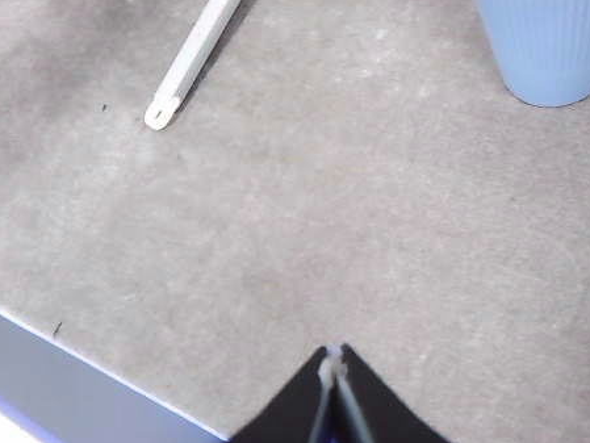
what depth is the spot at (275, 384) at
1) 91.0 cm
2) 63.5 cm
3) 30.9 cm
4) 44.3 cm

3

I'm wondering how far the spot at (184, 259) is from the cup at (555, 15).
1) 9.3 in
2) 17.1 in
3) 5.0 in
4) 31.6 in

1

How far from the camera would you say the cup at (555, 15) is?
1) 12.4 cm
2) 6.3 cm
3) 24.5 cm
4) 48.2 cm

3

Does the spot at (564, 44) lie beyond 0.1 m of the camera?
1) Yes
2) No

1

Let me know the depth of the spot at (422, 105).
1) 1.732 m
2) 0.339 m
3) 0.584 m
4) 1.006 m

2

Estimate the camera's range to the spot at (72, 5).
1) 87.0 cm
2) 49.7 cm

2

